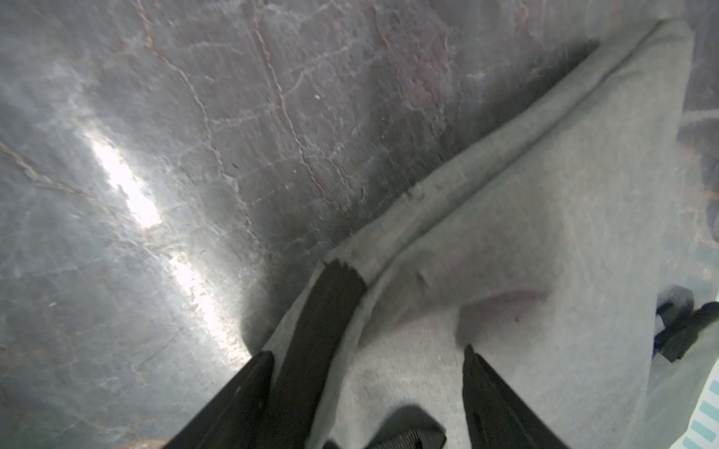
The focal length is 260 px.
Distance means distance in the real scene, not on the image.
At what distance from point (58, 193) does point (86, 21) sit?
0.178 feet

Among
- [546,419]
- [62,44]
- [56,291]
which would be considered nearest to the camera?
[62,44]

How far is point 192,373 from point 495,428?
136mm

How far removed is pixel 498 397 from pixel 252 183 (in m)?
0.112

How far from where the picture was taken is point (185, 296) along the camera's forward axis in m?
0.119

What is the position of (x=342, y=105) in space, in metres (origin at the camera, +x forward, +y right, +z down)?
(0.114, -0.007, -0.049)

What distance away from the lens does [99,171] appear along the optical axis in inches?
3.75

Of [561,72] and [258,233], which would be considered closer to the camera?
[258,233]

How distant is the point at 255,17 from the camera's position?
0.096 metres

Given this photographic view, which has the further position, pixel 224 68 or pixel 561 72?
pixel 561 72

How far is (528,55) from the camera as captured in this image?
13.5 cm

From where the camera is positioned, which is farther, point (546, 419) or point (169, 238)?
point (546, 419)

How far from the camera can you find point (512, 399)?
71mm

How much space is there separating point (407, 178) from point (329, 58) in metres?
0.063

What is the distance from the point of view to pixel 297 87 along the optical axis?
0.350 feet

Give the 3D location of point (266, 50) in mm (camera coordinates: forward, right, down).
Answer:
(100, -35, -62)

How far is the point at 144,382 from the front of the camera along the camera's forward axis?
0.126 meters

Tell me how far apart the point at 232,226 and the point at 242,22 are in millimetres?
74

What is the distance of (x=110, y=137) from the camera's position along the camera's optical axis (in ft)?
0.306

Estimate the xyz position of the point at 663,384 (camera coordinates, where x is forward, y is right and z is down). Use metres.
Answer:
(0.311, 0.371, 0.184)

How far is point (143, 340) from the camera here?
4.69 inches

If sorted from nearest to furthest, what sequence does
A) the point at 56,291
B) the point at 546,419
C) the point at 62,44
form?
the point at 62,44 → the point at 56,291 → the point at 546,419

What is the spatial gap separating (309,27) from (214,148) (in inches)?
2.27
